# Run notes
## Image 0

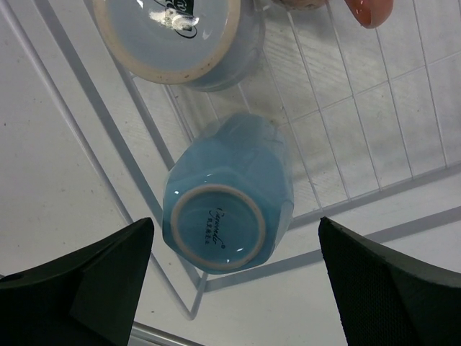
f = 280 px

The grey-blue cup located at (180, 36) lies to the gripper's left.
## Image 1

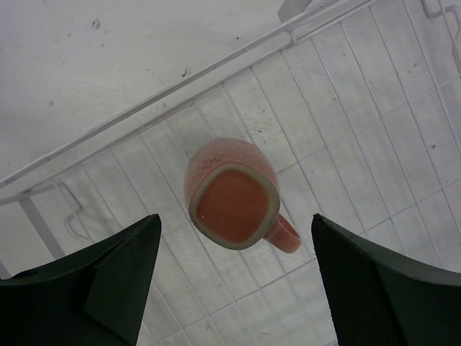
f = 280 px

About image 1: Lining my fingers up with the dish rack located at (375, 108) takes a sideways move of 138 millimetres right.
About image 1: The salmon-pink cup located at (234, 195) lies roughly 8 millimetres from the fingertips.
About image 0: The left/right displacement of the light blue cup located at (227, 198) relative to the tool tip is 3 millimetres left.
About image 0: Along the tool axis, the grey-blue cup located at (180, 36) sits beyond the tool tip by 50 millimetres.
